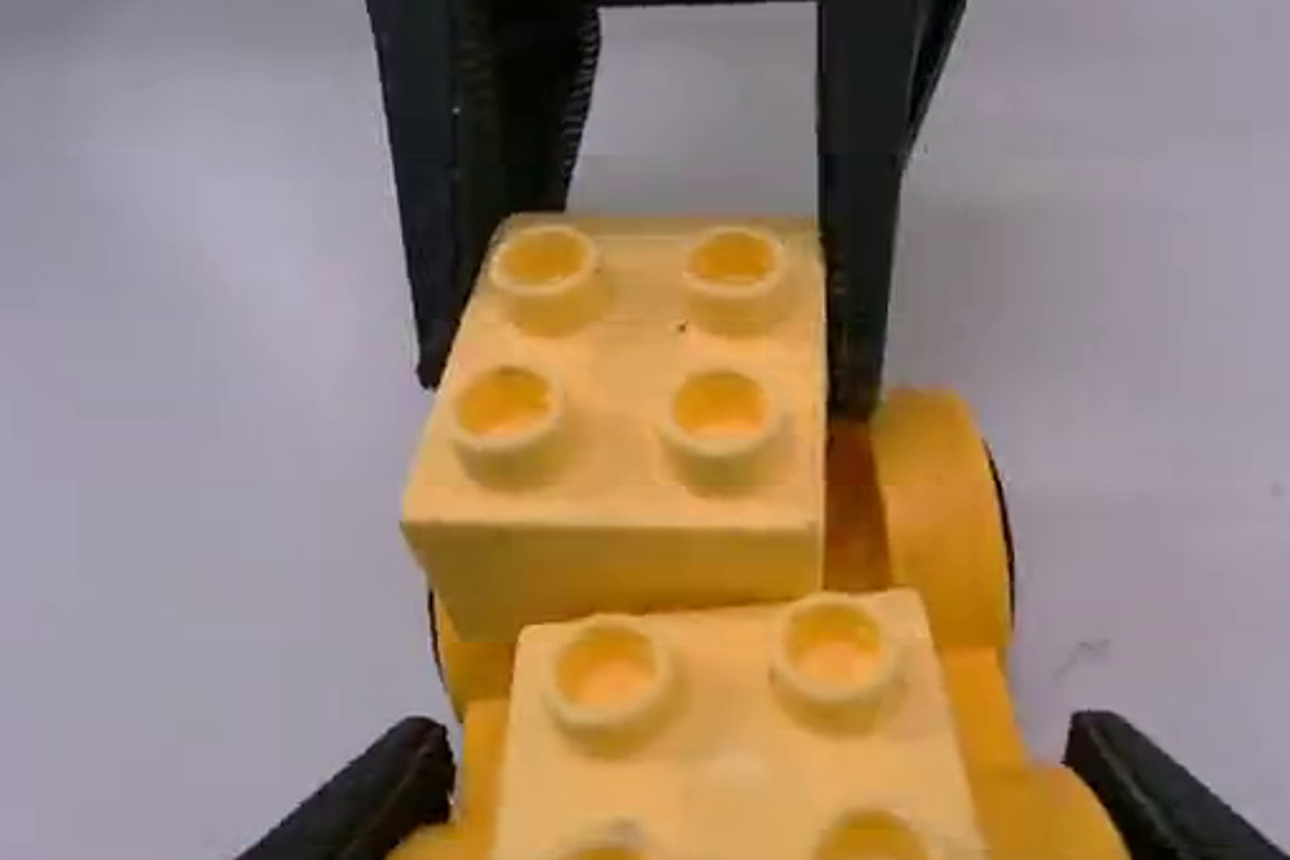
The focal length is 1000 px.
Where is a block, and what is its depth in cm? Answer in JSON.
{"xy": [623, 443], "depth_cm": 7.6}
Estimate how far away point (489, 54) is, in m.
0.096
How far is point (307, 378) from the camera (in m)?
0.166
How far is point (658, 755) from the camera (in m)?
0.064
